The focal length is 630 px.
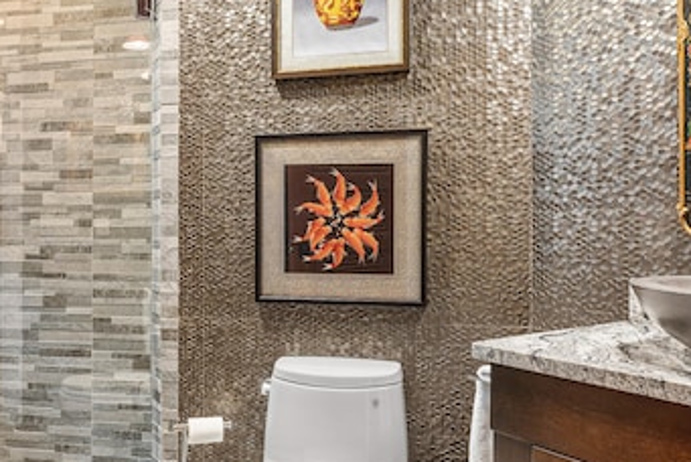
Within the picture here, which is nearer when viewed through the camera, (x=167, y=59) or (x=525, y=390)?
(x=525, y=390)

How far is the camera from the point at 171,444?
216 centimetres

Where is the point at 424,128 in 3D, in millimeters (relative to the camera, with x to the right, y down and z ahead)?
(243, -325, 2042)

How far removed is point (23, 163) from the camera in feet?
8.72

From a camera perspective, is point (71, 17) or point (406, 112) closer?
point (406, 112)

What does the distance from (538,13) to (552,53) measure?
0.14 meters

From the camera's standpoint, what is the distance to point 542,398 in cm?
108

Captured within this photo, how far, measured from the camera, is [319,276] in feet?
6.88

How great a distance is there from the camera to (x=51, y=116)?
2.66 m

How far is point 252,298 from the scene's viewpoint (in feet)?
6.98

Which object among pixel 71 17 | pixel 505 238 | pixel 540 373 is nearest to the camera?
pixel 540 373

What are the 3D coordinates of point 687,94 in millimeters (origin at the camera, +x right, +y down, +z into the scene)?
(778, -313, 1532)

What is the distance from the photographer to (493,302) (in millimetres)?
2009

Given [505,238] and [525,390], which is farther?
[505,238]

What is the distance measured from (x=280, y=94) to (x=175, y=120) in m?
0.38

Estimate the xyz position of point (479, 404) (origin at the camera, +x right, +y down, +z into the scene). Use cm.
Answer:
(33, 44, 163)

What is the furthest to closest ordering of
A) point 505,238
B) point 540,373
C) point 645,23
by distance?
point 505,238 > point 645,23 > point 540,373

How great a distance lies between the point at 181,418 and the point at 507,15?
1.69 m

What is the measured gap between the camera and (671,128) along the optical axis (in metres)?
1.58

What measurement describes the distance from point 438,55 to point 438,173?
1.22ft

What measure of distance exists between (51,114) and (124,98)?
0.36 metres

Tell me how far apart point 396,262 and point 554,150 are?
0.58m

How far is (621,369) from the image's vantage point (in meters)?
0.97
